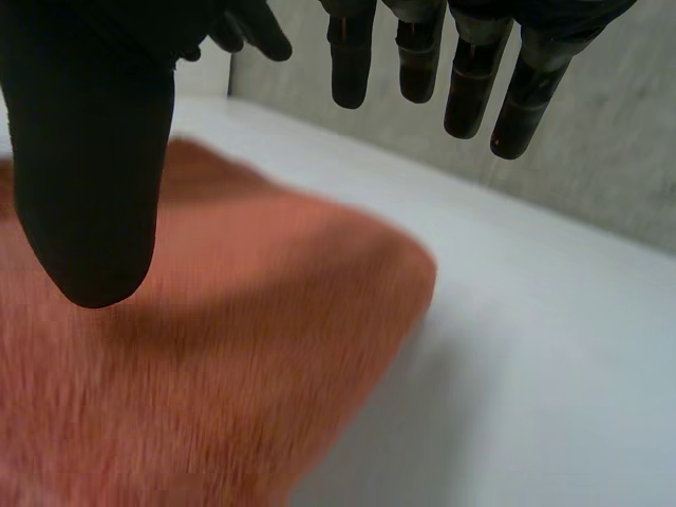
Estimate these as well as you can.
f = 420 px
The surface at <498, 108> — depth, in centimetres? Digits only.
58.3
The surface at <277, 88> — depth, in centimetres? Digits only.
80.9
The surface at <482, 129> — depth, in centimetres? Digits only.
60.3
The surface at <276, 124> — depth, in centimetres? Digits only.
73.2
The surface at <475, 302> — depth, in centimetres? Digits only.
31.7
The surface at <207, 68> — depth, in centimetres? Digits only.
80.8
